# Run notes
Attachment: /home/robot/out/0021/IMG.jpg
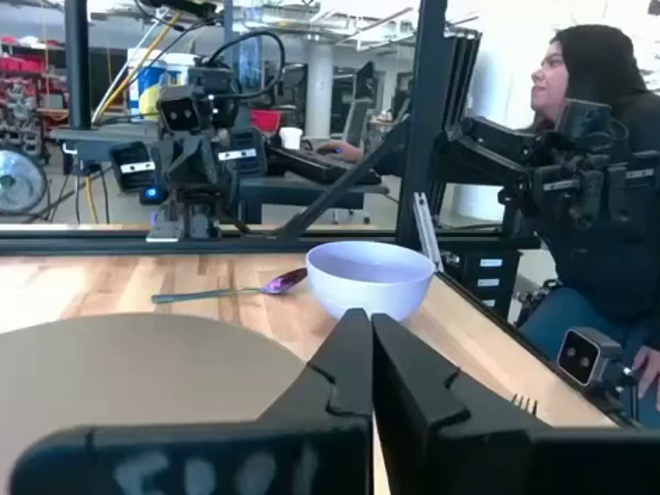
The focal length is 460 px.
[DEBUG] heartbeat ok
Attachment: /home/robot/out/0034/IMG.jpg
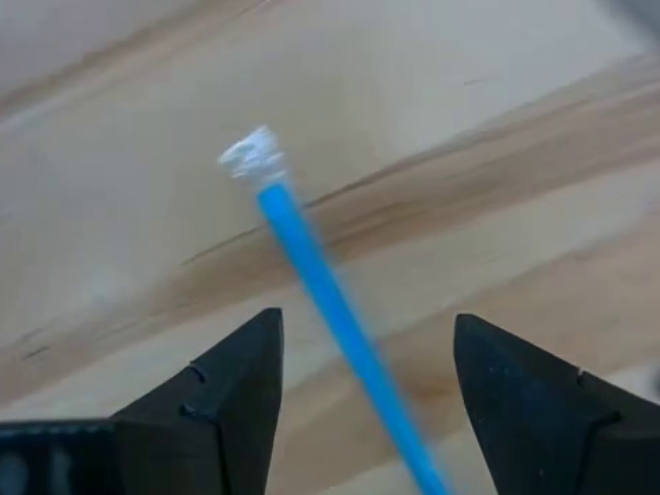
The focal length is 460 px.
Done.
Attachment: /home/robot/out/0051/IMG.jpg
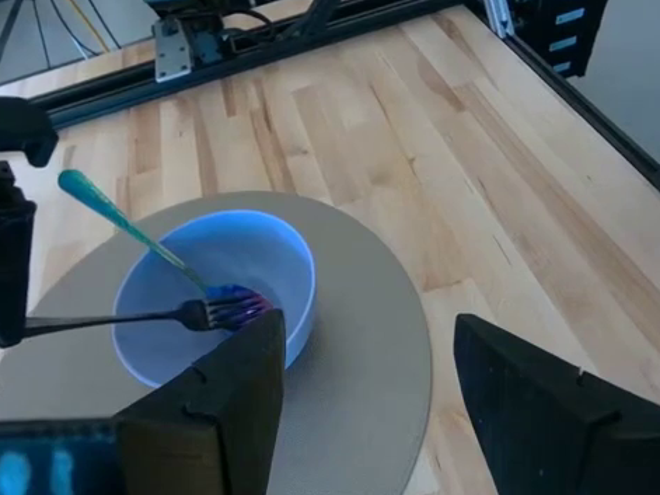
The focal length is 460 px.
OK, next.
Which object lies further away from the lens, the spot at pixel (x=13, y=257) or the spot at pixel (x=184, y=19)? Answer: The spot at pixel (x=184, y=19)
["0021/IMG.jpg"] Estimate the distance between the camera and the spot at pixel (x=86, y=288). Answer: 53.2cm
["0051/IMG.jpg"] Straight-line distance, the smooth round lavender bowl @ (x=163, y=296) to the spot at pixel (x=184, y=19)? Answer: 41.4cm
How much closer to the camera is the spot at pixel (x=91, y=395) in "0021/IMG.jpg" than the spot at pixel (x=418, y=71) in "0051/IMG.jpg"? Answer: 23.3cm
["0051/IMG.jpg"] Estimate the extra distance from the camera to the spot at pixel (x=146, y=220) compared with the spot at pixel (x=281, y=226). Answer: 13.5cm
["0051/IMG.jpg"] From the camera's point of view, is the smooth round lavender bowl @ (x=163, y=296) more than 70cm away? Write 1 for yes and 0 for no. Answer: 0
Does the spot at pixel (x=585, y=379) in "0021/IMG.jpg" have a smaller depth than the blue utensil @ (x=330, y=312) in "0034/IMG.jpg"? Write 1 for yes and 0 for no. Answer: 0
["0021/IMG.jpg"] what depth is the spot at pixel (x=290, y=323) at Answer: 48.3cm
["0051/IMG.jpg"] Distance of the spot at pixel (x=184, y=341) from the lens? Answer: 35.5cm
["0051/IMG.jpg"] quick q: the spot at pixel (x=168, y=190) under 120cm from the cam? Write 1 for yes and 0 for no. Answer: 1
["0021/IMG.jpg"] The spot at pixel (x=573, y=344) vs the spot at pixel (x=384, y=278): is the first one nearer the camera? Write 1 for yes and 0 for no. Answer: 1
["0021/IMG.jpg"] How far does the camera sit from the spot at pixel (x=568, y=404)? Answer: 39.4cm
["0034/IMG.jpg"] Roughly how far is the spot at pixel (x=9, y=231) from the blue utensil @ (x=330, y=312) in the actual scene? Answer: 9.2cm
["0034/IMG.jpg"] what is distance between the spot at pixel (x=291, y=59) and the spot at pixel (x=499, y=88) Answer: 5.5cm
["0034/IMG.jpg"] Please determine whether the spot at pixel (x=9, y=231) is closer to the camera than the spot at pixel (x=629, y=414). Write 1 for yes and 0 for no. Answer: 0
